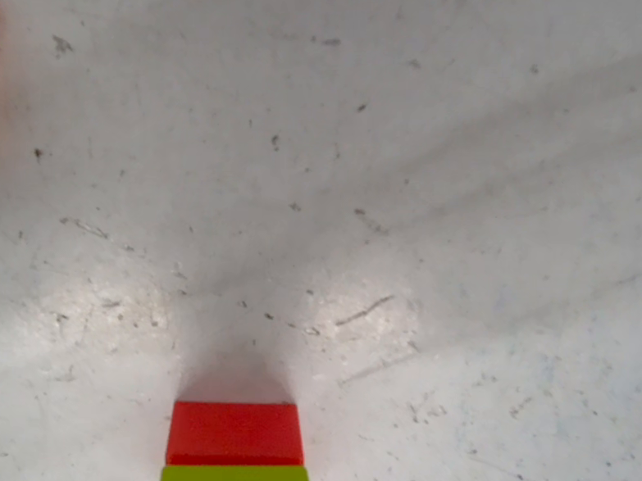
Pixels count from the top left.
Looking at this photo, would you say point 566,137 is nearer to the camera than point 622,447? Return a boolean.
true

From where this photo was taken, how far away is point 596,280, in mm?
132 mm

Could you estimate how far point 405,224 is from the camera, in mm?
123 mm

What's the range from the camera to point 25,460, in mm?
130 mm

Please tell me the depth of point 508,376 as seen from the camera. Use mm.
138 mm

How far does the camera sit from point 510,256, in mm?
128 mm

